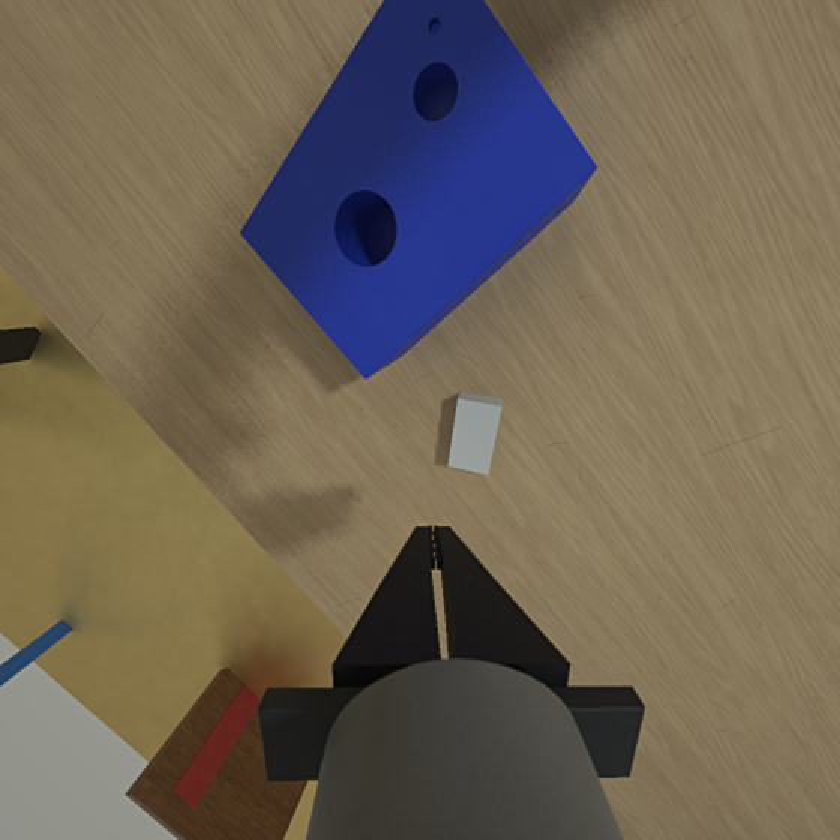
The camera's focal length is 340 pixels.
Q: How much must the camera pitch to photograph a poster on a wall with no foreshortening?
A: 63°.
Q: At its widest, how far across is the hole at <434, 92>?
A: 2.0 cm.
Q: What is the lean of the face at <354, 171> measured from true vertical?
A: 90°.
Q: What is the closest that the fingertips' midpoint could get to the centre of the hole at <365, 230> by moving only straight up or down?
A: 15.2 cm.
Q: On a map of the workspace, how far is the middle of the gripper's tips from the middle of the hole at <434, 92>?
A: 19.6 cm.
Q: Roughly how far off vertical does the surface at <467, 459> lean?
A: 90°.
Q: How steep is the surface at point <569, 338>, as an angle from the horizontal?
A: 0°.
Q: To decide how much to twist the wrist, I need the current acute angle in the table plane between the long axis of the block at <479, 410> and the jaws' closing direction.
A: 86°.
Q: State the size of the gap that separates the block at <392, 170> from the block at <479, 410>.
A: 5.1 cm.
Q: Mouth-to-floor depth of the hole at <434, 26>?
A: 0.3 cm.
